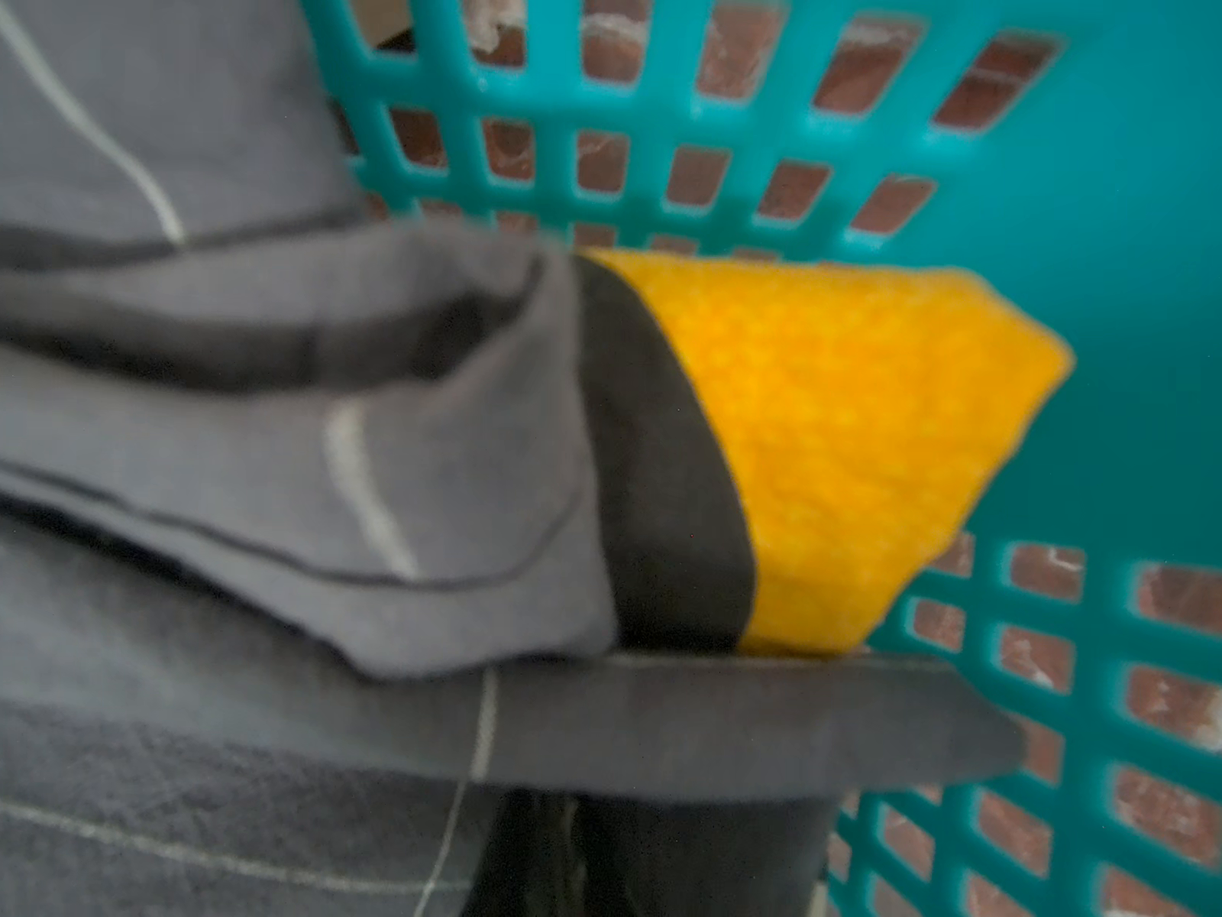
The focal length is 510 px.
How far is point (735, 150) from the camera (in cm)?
8.3
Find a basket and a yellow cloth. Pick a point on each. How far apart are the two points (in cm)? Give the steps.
Basket: at (1056, 144), depth ~ 6.6 cm
Yellow cloth: at (873, 380), depth ~ 6.9 cm
Offset in the image plane ~ 3.5 cm
Depth offset = 6.9 - 6.6 = 0.3 cm
Total distance = sqrt(offset in the image plane**2 + depth offset**2) = sqrt(3.5**2 + 0.3**2) = 3.5 cm
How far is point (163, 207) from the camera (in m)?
0.057
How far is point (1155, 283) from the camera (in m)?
0.060
